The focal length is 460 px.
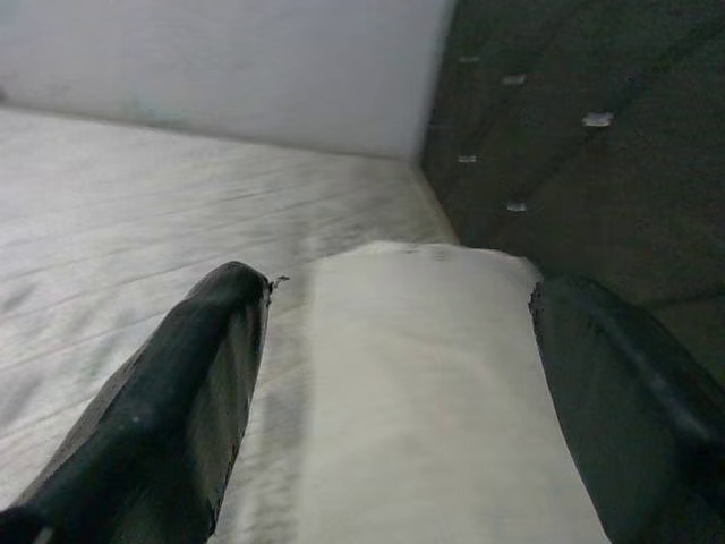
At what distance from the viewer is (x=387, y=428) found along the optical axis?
0.398 m

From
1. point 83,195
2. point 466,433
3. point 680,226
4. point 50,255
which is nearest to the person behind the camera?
point 466,433

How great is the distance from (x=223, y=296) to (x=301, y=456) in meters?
0.495

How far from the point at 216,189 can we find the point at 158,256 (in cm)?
30.2

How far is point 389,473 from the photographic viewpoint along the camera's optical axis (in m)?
0.365

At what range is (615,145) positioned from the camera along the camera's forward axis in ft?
1.792

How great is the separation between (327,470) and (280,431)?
161 millimetres

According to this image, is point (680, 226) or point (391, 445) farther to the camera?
point (680, 226)

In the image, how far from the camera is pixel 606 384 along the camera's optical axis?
0.073m

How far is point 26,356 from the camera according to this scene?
570 mm

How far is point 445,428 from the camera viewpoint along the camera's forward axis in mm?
386

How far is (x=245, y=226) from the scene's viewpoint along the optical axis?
93.5 centimetres

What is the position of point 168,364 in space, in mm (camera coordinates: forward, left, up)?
(63, 27, -13)

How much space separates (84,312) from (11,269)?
16.4cm

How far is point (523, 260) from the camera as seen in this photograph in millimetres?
707

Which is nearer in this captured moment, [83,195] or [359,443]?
[359,443]

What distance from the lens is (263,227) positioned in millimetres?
943

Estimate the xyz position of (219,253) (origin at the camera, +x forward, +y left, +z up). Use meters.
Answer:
(0.840, 0.265, 0.024)

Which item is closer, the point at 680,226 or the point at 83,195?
the point at 680,226

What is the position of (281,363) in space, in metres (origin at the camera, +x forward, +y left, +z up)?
(0.637, 0.115, -0.133)

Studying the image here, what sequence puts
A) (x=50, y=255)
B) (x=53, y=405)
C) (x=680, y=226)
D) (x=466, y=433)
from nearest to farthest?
(x=466, y=433), (x=680, y=226), (x=53, y=405), (x=50, y=255)

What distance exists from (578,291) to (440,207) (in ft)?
3.514

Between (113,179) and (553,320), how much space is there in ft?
3.634
